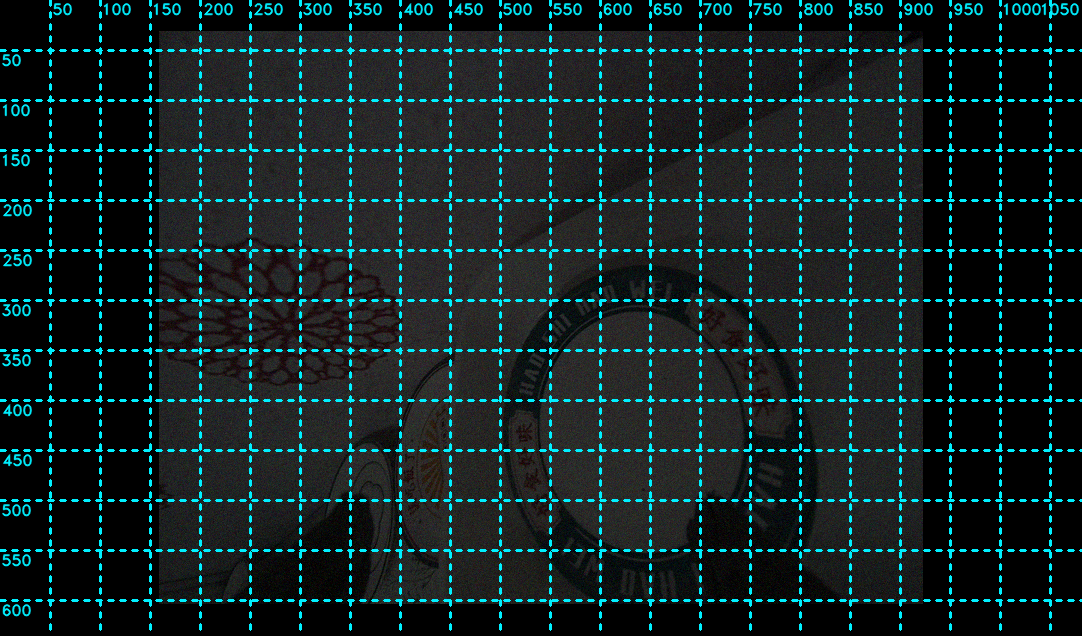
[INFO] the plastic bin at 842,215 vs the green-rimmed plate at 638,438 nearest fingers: the green-rimmed plate
